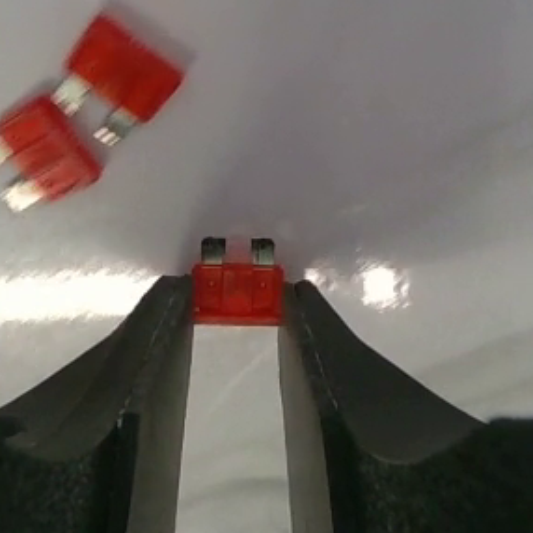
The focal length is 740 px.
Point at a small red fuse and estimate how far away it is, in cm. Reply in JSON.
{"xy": [237, 289], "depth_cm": 14.9}
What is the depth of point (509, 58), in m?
0.136
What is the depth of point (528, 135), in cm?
14.3
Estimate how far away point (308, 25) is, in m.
0.132
